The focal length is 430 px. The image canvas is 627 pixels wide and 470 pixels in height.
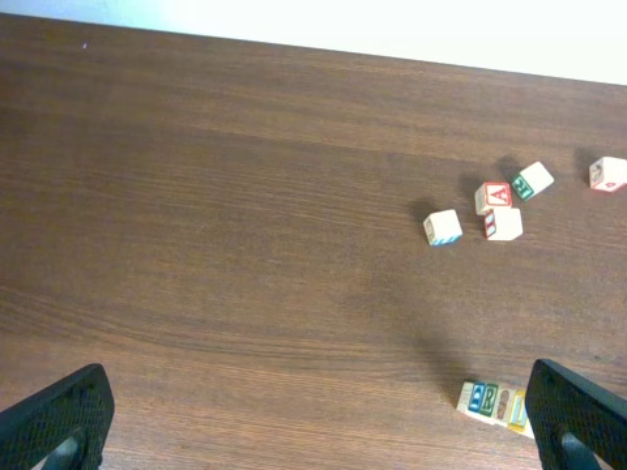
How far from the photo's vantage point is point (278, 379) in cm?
45.5

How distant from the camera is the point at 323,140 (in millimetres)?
544

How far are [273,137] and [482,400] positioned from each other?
382mm

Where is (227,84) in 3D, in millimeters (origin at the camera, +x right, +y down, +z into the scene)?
(-114, -201, 566)

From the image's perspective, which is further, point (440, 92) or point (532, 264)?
point (440, 92)

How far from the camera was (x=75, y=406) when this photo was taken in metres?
0.083

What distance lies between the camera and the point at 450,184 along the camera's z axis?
1.731ft

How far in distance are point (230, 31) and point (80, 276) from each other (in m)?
0.371

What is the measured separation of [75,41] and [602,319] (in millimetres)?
763

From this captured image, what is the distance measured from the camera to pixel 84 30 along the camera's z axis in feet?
1.933

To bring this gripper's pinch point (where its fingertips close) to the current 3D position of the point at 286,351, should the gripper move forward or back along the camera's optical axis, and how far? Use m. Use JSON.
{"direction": "forward", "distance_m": 0.368}

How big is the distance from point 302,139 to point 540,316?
1.167 ft

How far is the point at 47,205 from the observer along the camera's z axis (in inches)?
20.08

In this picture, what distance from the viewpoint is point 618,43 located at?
1.687ft

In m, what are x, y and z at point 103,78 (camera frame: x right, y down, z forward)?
(-0.278, -0.207, 0.566)

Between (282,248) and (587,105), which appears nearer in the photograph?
(282,248)

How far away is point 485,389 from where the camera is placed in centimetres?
41.1

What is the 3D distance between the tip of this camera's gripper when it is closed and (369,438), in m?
0.390

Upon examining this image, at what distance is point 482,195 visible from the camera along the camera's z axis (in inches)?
19.56

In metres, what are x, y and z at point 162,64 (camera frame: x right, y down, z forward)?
(-0.203, -0.230, 0.574)

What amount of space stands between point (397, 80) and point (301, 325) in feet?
1.154

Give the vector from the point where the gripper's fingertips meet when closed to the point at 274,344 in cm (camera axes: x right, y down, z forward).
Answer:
(-4.3, 8.6, 37.0)

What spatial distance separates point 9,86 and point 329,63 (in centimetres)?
42.3

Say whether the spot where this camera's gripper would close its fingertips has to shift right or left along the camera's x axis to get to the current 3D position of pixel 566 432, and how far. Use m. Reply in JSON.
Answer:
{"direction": "right", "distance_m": 0.048}
